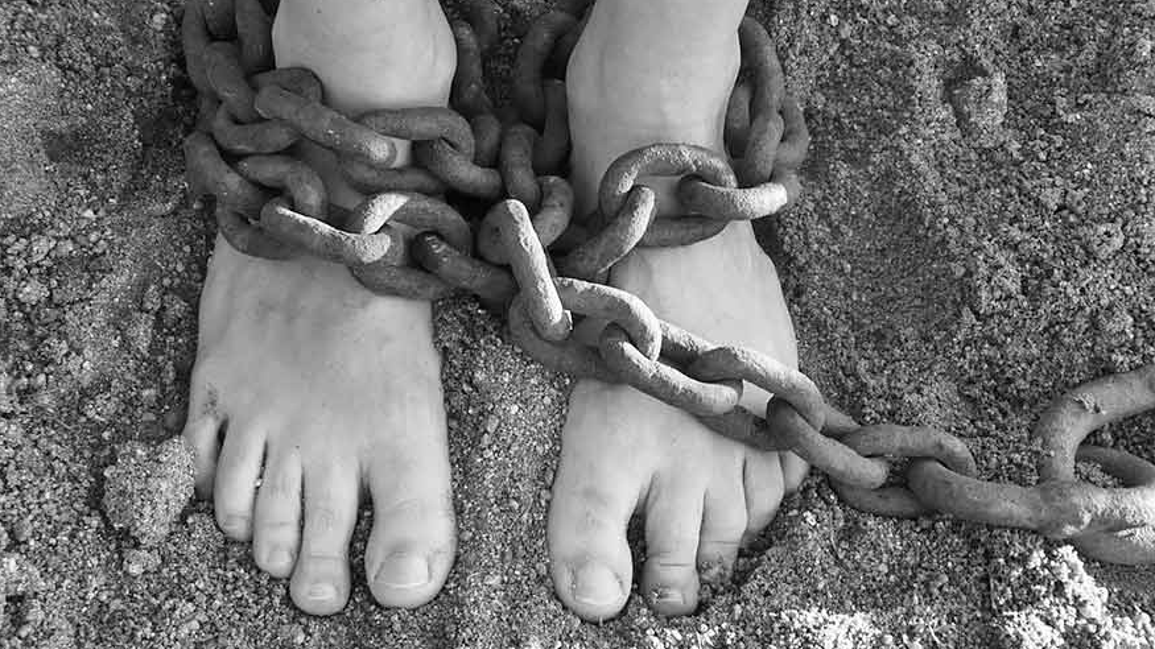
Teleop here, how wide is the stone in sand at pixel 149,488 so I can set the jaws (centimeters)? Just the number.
4.0

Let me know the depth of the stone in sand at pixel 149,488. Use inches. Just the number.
23.8

